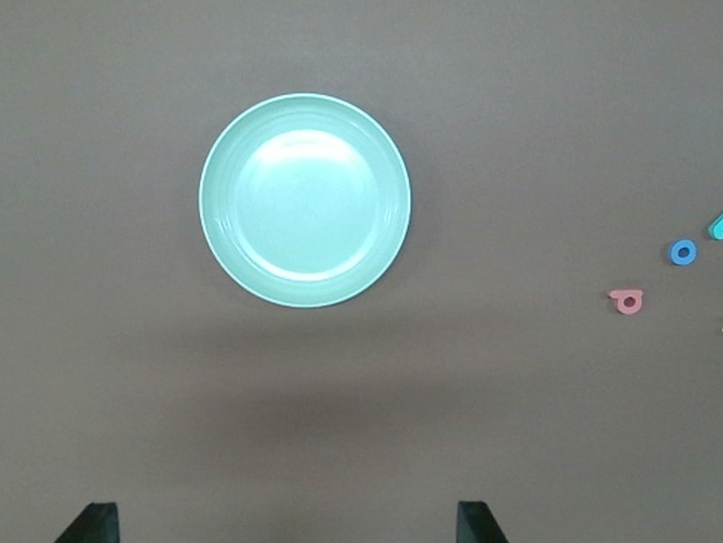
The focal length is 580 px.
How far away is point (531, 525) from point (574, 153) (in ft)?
1.29

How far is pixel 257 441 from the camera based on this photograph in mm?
592

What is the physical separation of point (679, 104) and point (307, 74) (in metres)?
0.35

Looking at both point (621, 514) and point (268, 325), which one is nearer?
point (268, 325)

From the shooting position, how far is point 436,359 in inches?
23.17

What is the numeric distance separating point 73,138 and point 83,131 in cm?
1.3

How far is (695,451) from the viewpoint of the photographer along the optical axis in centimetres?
61.8

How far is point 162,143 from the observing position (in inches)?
21.43

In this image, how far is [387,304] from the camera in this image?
0.58 metres

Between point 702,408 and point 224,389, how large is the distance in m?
0.50

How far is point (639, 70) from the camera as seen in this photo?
0.56m

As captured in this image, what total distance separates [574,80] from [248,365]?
418 millimetres

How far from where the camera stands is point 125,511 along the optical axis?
0.60 meters

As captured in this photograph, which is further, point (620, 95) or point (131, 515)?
point (131, 515)

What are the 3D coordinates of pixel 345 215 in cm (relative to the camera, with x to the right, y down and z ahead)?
(-1.6, -5.3, 55.9)

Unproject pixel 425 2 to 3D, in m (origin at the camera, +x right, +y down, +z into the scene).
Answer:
(0.058, -0.246, 0.539)

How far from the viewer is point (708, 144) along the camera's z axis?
572 millimetres

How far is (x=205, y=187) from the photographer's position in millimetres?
531

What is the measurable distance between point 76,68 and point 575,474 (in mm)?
647

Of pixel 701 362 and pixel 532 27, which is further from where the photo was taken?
pixel 701 362

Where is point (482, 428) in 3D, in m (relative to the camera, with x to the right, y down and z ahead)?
(0.125, 0.164, 0.602)
